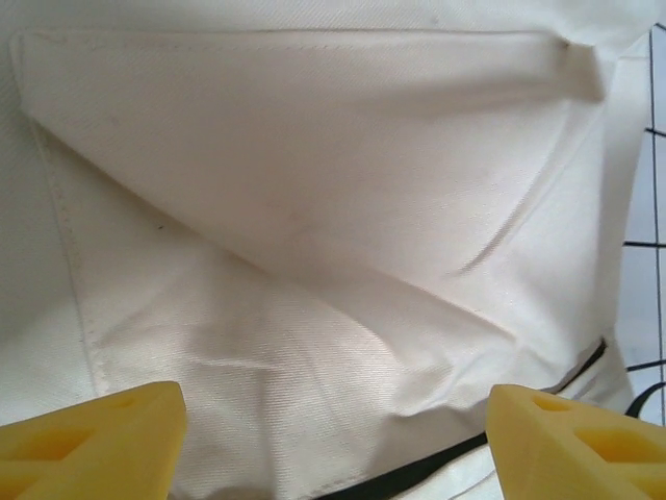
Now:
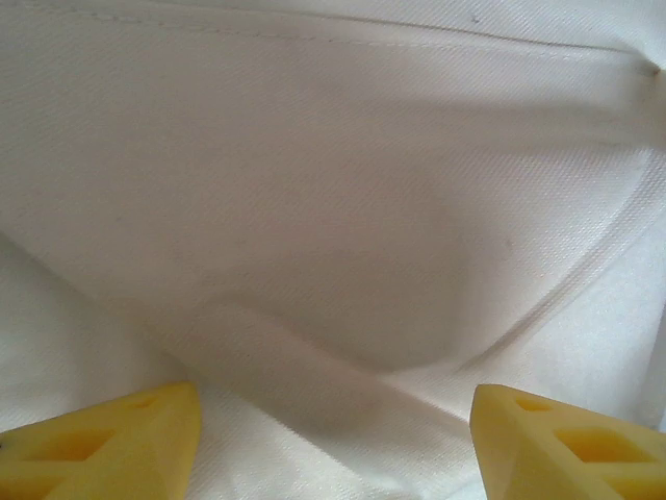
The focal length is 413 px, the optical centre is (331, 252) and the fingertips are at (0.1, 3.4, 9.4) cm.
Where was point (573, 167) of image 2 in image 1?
[518, 116]
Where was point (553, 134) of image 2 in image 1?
[501, 95]
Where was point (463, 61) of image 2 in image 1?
[426, 52]
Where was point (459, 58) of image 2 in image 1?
[421, 50]
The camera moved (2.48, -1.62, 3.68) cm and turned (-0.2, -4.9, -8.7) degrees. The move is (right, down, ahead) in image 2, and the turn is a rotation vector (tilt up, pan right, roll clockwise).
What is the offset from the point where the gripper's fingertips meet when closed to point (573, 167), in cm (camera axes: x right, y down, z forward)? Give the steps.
Match in image 1: (518, 116)
Lens distortion: small
Corrected for the turn = (518, 116) rotated by (0.2, 4.9, 8.7) degrees = (582, 142)
Disparity in y = 142 − 167 = -25 px
Pixels from centre = 142 − 252 = -110 px
Depth = (focal length × move down − pixels from centre × move ahead) / disparity = (413 × (-1.62) − (-110) × 3.68) / (-25) = (-669.06 − (-404.8)) / (-25) = -264.26 / (-25) = 10.6 cm
Right of the camera = (x − centre x) × depth / focal length = (573 − 331) × 10.6 / 413 = 6.2 cm
Down from the camera = (y − centre y) × depth / focal length = (167 − 252) × 10.6 / 413 = -2.2 cm
Offset = (right, down, depth) − fingertips = (6.2, -2.2, 10.6) − (0.1, 3.4, 9.4) = (6.1, -5.6, 1.2) cm
Between the fingers? no
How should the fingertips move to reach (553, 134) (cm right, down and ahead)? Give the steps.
Match in image 1: (501, 95)
Lens distortion: small
Corrected for the turn = (501, 95) rotated by (0.2, 4.9, 8.7) degrees = (567, 118)
Disparity in y = 118 − 134 = -16 px
Pixels from centre = 118 − 252 = -134 px
Depth = (focal length × move down − pixels from centre × move ahead) / disparity = (413 × (-1.62) − (-134) × 3.68) / (-16) = (-669.06 − (-493.12)) / (-16) = -175.94 / (-16) = 11.0 cm
Right of the camera = (x − centre x) × depth / focal length = (553 − 331) × 11.0 / 413 = 5.9 cm
Down from the camera = (y − centre y) × depth / focal length = (134 − 252) × 11.0 / 413 = -3.1 cm
Offset = (right, down, depth) − fingertips = (5.9, -3.1, 11.0) − (0.1, 3.4, 9.4) = (5.8, -6.5, 1.6) cm
Between the fingers? no
